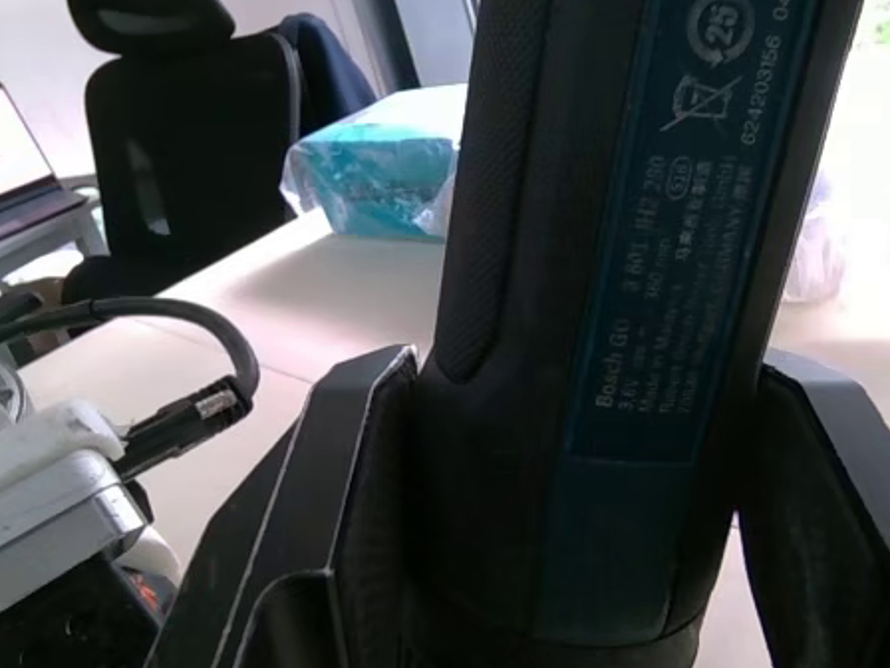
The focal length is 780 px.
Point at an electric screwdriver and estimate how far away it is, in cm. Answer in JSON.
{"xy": [666, 12], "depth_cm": 6.0}
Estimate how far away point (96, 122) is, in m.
1.31
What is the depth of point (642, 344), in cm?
6.8
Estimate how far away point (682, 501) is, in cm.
7.5
